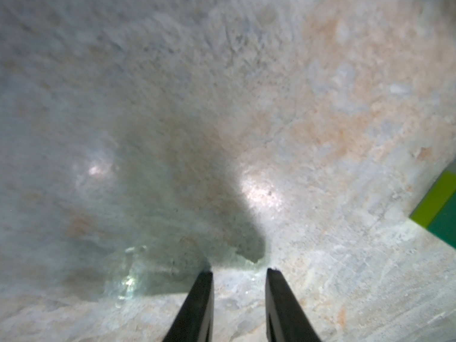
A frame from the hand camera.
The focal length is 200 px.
If the jaws kept going straight ahead, would they pass within 0.05 meters of the lime-green brick at x=448, y=181? Yes or no? -> No.
Along the approach direction, how far is the lime-green brick at x=448, y=181 past the fingertips? -> 0.032 meters.
